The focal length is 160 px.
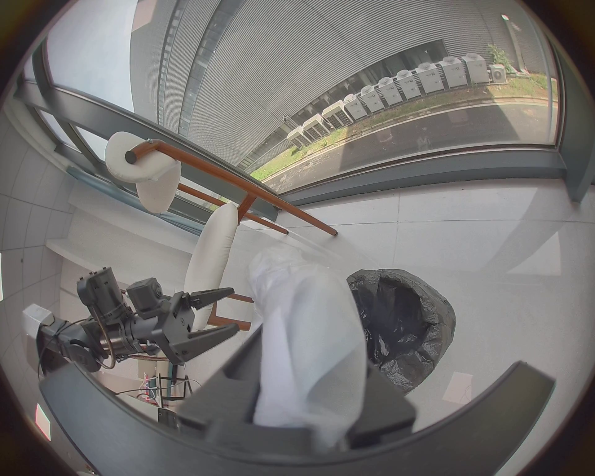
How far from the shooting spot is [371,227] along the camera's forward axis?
0.560 meters

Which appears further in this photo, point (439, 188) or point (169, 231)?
point (169, 231)

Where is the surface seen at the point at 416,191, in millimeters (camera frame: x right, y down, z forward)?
(416, -163, 465)

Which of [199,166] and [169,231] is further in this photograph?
[169,231]

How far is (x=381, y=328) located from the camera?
28.3cm

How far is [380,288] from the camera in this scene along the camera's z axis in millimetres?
261

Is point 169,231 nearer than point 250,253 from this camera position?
No

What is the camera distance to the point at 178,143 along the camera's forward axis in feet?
2.192

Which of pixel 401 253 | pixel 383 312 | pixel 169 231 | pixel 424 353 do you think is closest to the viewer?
pixel 424 353

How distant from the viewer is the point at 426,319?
18.3cm

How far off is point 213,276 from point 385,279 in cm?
36.8

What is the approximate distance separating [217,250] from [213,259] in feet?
0.076

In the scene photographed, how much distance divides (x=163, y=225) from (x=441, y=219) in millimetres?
3457

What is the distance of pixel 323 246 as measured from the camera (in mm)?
700

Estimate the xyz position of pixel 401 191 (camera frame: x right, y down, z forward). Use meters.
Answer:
(0.382, -0.172, 0.508)

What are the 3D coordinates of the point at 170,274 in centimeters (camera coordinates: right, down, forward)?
(-231.6, 66.6, 244.6)

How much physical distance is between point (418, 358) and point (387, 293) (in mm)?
123

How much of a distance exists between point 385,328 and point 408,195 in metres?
0.447

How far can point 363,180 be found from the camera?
1.913 feet

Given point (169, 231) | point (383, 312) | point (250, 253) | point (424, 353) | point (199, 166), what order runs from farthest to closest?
point (169, 231) > point (250, 253) > point (199, 166) > point (383, 312) > point (424, 353)

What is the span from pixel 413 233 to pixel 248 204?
521mm

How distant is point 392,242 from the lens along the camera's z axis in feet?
1.585

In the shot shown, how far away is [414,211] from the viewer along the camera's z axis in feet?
1.495
